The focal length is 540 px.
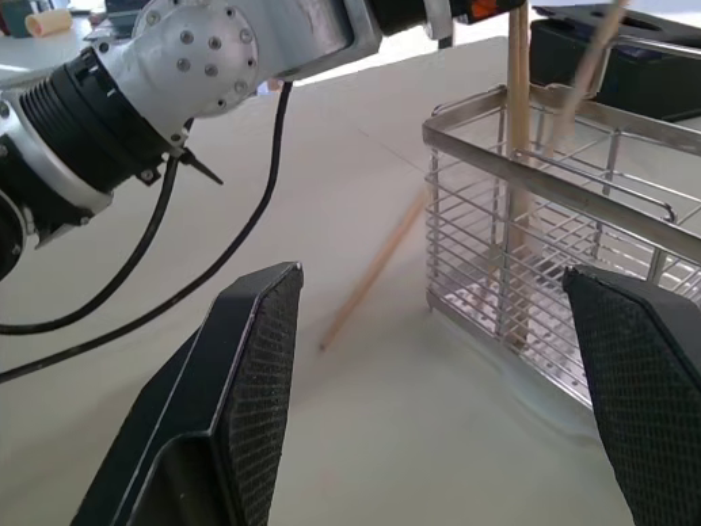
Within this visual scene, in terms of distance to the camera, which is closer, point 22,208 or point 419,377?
point 22,208

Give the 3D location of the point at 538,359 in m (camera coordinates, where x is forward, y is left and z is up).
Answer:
(0.332, -0.116, -0.060)

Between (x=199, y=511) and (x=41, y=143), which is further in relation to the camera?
(x=41, y=143)

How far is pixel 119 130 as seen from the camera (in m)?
0.236

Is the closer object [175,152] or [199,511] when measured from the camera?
[199,511]

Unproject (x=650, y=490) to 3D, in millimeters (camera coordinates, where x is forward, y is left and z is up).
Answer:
(72, -40, -30)

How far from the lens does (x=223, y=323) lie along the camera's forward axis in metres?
0.074

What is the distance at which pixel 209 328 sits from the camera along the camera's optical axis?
73 mm

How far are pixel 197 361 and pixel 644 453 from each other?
61mm

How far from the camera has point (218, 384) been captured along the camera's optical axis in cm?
6.5

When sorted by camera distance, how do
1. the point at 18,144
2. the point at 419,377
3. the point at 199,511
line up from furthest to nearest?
the point at 419,377
the point at 18,144
the point at 199,511

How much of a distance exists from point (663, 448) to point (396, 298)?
1.067ft

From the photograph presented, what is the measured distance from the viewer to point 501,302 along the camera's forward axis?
321mm

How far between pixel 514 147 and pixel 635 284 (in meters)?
0.211

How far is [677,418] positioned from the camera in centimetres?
6.6

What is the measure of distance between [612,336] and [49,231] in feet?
0.828

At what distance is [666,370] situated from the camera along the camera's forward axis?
6.8cm

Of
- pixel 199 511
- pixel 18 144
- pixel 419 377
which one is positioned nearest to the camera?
pixel 199 511

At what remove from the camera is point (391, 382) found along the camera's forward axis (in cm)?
33.2

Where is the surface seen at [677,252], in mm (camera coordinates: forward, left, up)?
(193, -119, 4)

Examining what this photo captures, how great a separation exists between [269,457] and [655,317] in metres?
0.057

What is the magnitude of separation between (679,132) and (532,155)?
0.068 m

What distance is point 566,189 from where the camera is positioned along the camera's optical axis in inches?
8.64
